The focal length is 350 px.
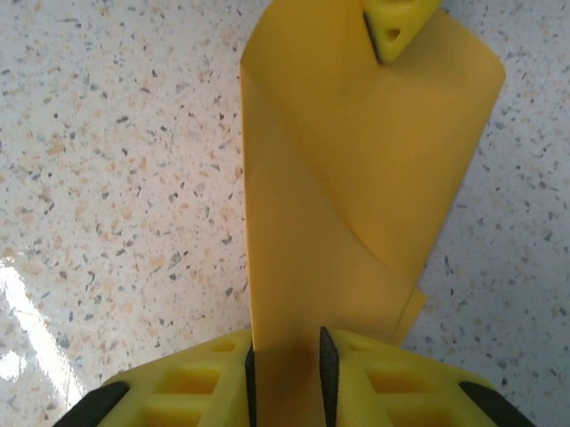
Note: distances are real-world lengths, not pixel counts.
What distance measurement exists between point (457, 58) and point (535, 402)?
0.431 feet

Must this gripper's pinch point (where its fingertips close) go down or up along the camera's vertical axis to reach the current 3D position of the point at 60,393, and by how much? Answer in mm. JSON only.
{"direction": "down", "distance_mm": 18}

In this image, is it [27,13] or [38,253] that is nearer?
[38,253]

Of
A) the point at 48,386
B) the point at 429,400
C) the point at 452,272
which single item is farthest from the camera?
the point at 452,272

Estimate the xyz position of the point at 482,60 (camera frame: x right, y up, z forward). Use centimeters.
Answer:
(8.3, 6.6, 14.5)

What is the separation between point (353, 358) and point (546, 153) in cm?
12.9

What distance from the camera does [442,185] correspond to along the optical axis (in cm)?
13.1

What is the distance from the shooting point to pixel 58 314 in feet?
0.357

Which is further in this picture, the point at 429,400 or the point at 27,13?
the point at 27,13

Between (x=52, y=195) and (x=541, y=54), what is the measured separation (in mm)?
207

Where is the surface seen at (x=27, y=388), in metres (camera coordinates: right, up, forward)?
(-0.077, -0.051, 0.103)

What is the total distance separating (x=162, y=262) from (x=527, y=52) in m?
0.176

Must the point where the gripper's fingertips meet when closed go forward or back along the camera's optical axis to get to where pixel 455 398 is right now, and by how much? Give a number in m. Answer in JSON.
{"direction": "back", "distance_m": 0.036}

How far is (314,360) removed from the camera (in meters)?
0.111

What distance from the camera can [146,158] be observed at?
0.407 ft

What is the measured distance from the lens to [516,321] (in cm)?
12.3

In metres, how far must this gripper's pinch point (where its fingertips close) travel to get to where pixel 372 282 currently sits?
0.042

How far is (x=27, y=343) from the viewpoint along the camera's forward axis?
4.17 inches

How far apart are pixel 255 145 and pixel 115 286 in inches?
2.65

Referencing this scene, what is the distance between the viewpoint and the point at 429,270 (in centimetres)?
12.4

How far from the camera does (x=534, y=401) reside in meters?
0.117

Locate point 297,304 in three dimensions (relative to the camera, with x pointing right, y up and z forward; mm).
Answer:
(4, -29, 115)

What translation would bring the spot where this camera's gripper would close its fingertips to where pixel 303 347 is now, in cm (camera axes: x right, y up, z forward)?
(0.4, -0.7, 1.8)

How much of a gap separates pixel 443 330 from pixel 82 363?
118mm

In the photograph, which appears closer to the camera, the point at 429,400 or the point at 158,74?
the point at 429,400

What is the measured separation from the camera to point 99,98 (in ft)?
0.419

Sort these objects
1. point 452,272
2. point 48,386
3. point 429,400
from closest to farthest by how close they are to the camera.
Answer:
point 429,400, point 48,386, point 452,272
